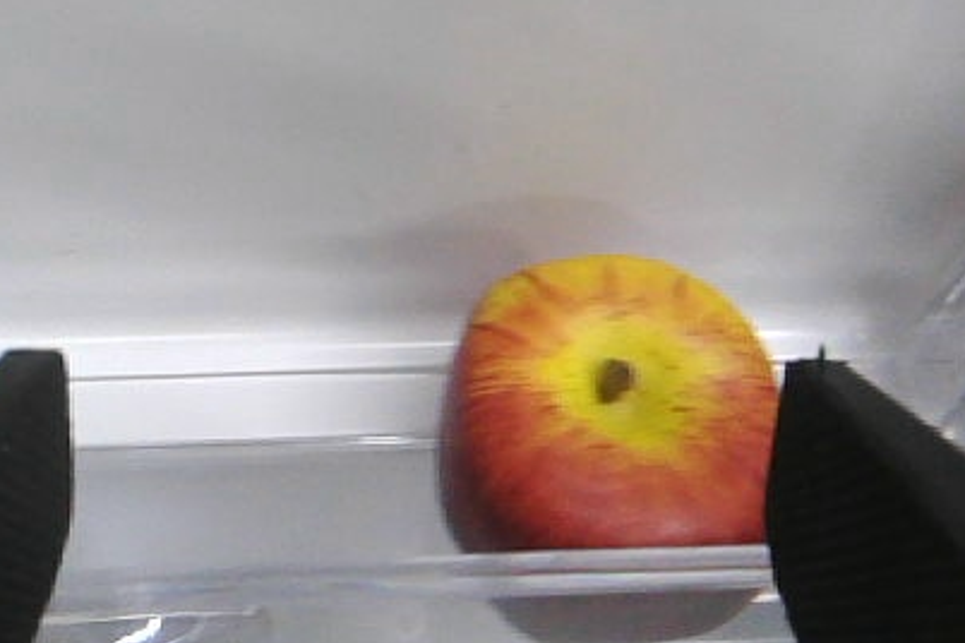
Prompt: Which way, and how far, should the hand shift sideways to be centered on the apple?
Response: Right by 3.4 cm.

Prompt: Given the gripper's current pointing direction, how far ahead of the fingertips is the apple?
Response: 8.5 cm.

